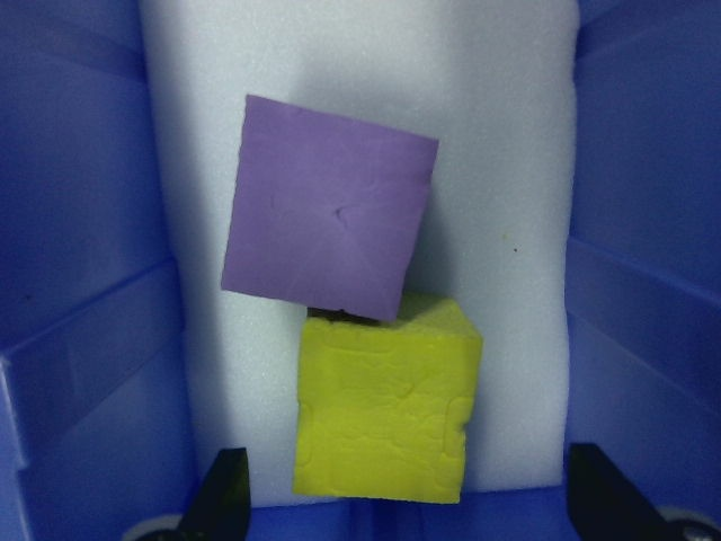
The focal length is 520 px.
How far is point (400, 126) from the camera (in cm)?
21.4
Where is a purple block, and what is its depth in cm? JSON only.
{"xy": [332, 220], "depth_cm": 16.0}
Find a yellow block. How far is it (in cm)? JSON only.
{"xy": [383, 411], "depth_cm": 17.4}
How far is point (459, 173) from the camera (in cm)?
21.8
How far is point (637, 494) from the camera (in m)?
0.115
